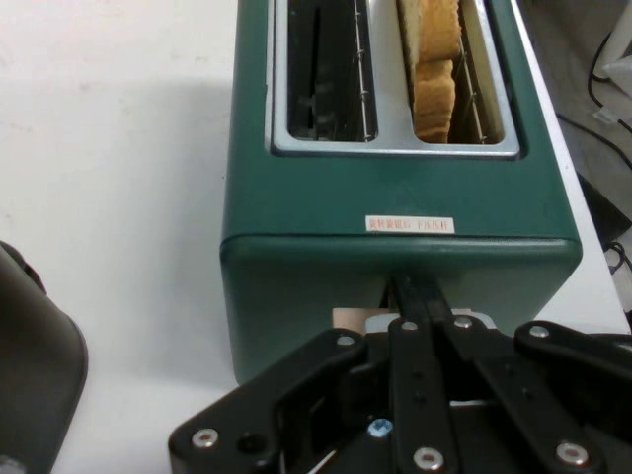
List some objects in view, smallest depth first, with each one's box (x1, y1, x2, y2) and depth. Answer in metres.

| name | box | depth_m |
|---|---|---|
| green toaster | [220, 0, 582, 381] | 0.208 |
| bread slice | [399, 0, 461, 143] | 0.212 |

